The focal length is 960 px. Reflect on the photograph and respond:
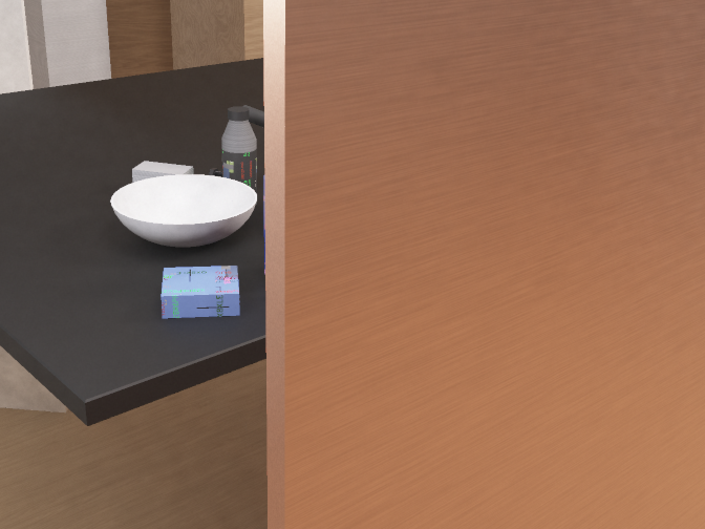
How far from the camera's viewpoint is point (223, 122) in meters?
1.798

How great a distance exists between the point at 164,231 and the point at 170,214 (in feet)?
0.473

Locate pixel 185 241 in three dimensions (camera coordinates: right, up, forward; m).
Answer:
(-0.210, 0.028, 1.219)

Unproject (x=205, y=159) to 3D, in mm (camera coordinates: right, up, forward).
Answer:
(-242, 174, 1596)

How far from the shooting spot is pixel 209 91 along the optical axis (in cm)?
199.9

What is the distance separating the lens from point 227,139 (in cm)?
135.8

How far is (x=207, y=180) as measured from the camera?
1.359m

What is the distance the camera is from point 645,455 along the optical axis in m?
1.024

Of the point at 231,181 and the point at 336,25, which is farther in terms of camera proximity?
the point at 231,181

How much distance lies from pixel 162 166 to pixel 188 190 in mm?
103

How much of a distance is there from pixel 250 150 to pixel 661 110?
0.685 meters

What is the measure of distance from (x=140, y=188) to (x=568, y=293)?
712 millimetres

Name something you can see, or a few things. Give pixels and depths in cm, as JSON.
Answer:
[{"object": "box", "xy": [200, 292], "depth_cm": 107.5}, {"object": "bottle", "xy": [239, 148], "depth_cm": 135.7}, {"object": "bowl", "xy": [184, 208], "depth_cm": 135.0}]

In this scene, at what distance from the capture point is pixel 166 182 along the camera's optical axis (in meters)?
1.352

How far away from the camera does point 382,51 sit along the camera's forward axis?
22.89 inches

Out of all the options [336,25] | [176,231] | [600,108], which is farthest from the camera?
[176,231]

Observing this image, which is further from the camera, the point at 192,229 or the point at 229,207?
the point at 229,207

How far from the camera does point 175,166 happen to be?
1.441 m
